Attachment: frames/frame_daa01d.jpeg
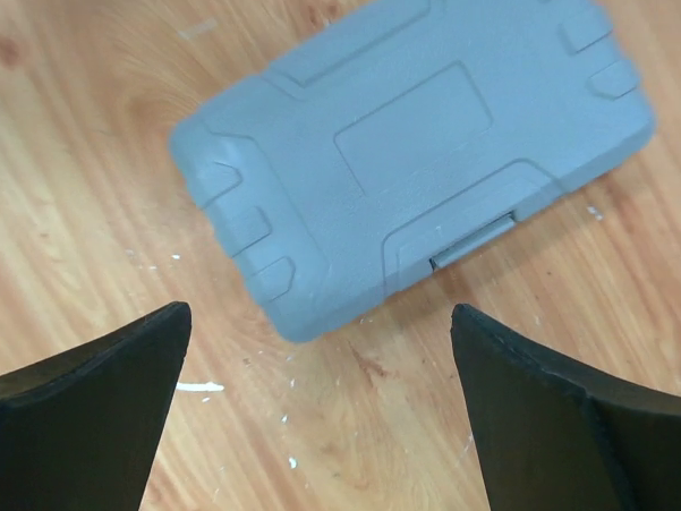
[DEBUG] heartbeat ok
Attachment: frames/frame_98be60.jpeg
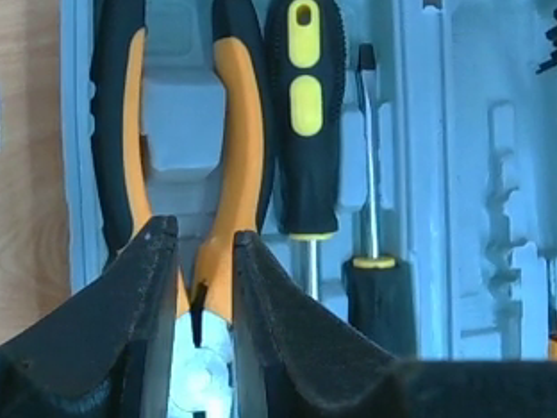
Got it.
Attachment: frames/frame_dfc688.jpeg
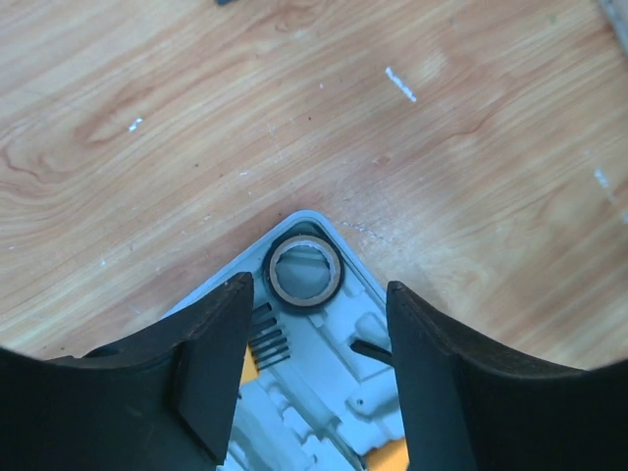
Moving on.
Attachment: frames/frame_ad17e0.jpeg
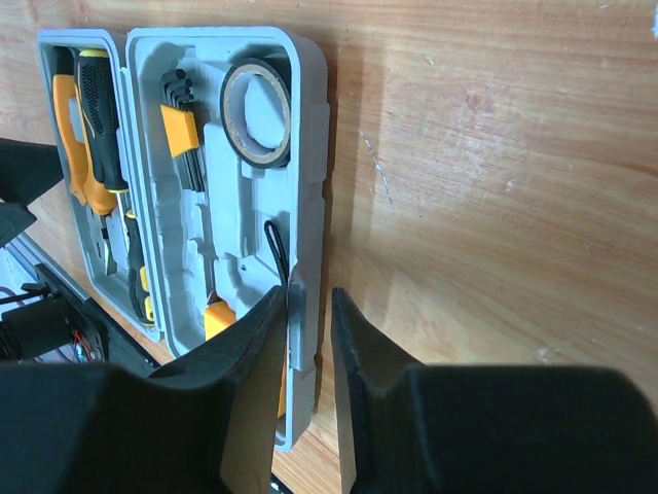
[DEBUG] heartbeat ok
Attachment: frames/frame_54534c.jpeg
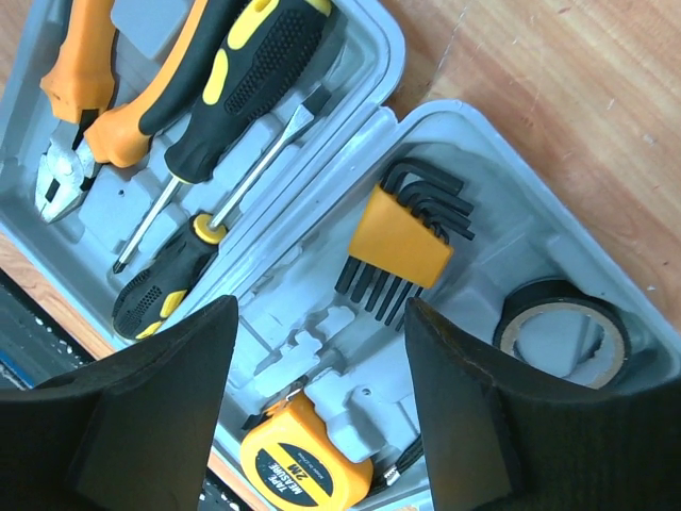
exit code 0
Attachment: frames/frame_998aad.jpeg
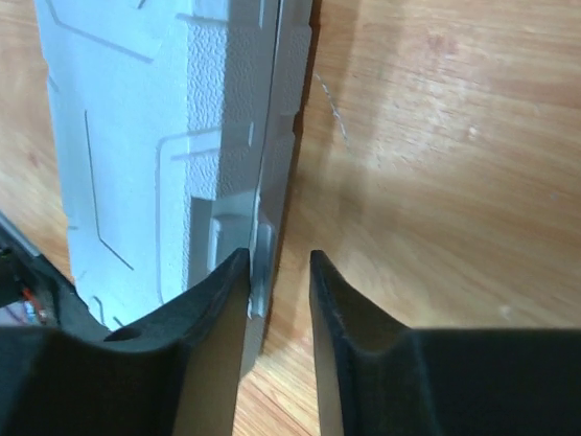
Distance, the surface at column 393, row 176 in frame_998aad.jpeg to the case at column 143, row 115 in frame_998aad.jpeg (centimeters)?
8.6 centimeters.
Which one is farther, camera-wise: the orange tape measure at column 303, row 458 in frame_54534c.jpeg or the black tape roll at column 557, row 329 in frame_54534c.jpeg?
The orange tape measure.
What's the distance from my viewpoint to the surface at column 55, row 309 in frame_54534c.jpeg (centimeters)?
25.9 centimeters.
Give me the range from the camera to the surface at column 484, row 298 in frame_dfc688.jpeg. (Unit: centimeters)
23.8 centimeters.
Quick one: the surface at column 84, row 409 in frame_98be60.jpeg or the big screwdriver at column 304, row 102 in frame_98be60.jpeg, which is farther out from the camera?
The big screwdriver at column 304, row 102 in frame_98be60.jpeg.
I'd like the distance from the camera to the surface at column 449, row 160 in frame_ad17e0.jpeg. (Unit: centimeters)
13.1 centimeters.
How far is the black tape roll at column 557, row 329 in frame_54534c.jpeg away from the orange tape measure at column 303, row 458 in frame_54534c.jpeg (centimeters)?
12.4 centimeters.
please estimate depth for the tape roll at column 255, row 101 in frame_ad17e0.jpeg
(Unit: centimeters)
16.3 centimeters.
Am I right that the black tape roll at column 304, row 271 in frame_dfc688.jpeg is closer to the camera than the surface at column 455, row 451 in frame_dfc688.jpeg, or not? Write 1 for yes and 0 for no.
0
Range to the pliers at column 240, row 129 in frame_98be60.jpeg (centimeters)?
21.8 centimeters.
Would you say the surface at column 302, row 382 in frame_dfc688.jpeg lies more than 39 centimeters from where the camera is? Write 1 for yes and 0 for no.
0
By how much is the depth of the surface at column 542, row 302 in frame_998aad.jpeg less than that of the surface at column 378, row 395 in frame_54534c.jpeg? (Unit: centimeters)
6.1 centimeters.
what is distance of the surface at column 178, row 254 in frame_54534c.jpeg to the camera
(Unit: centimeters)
17.3 centimeters.
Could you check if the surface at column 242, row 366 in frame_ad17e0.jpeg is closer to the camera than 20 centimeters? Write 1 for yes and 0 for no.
1
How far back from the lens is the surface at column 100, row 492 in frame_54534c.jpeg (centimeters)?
6.8 centimeters.
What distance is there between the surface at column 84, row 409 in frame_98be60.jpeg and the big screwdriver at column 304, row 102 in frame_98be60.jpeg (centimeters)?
18.2 centimeters.
